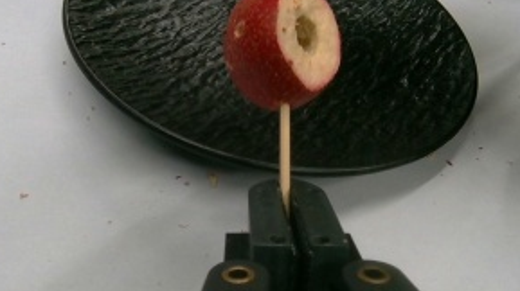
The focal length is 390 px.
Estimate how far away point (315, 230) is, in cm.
8.1
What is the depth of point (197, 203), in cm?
15.4
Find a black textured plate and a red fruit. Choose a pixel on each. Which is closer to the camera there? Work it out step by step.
Black textured plate: at (143, 20), depth ≈ 19.4 cm
Red fruit: at (281, 36), depth ≈ 8.7 cm
Compare the depths: 8.7 < 19.4
Closer to the camera: red fruit
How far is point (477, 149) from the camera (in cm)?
19.6
